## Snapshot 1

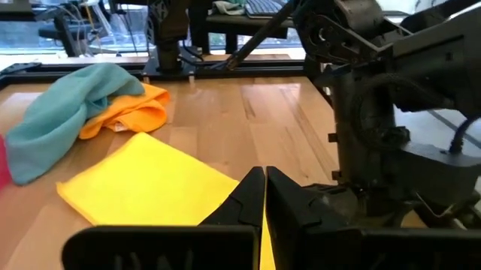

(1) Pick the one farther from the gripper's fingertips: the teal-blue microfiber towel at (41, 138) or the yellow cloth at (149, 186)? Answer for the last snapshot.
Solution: teal-blue microfiber towel
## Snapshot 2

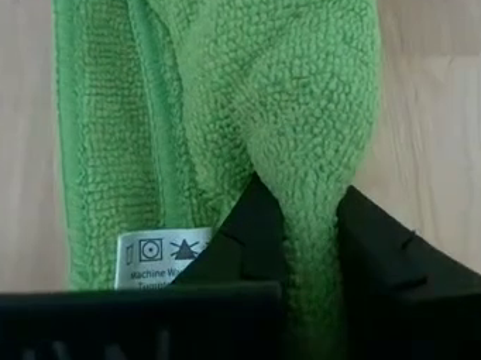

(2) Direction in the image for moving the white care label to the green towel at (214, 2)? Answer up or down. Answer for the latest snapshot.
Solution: up
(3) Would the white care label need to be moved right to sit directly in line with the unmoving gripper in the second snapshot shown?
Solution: Yes.
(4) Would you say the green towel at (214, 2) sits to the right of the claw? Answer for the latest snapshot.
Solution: No.
